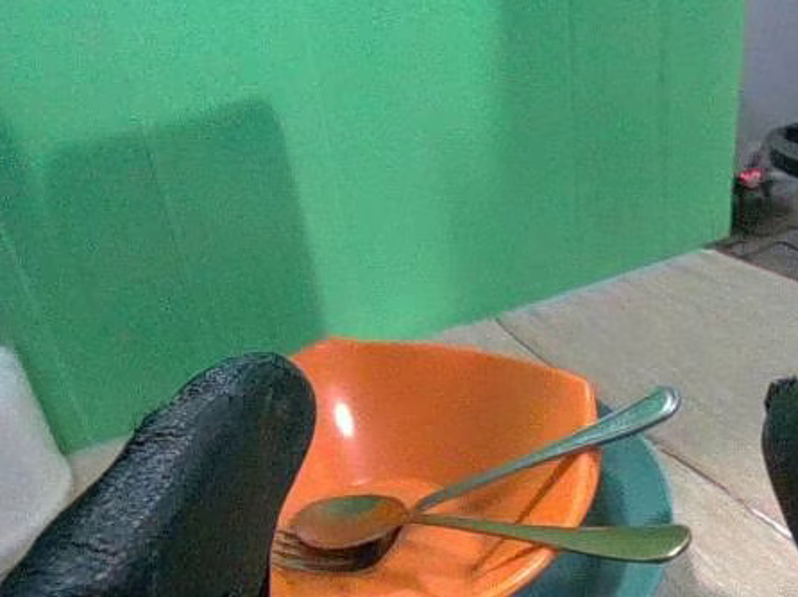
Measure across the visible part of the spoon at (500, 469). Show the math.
Real span ≈ 16.3 cm
Endpoints: (298, 536), (674, 412)
Apparent span = √((674 − 298)² + (536 − 412)²) = 396 px
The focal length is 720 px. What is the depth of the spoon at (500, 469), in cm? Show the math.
Distance from the camera = focal length × real span ÷ apparent span = 720 × 16.3 ÷ 396 = 29.6 cm
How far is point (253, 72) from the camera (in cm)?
39.4
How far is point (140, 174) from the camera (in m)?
0.386
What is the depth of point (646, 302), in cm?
53.9
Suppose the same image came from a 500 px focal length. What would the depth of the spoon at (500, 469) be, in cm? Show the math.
Distance from the camera = focal length × real span ÷ apparent span = 500 × 16.3 ÷ 396 = 20.6 cm
